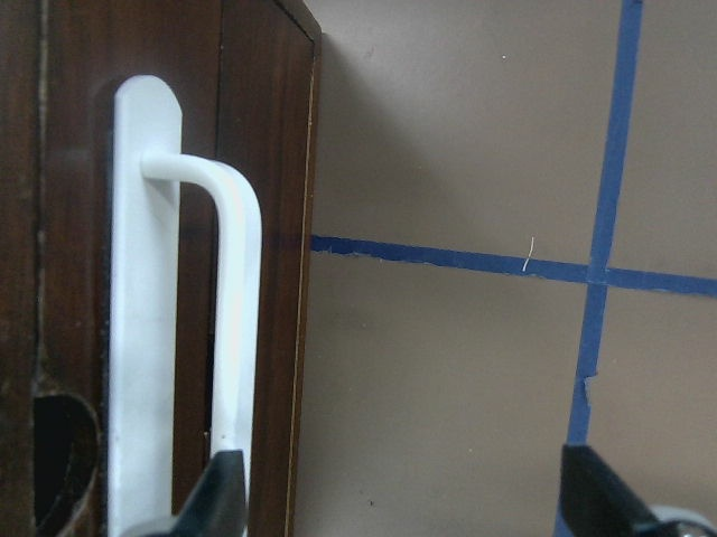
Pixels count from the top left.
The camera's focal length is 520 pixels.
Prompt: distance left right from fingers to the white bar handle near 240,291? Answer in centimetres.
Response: left: 4.5 cm

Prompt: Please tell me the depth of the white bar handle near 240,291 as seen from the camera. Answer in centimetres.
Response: roughly 14.2 cm

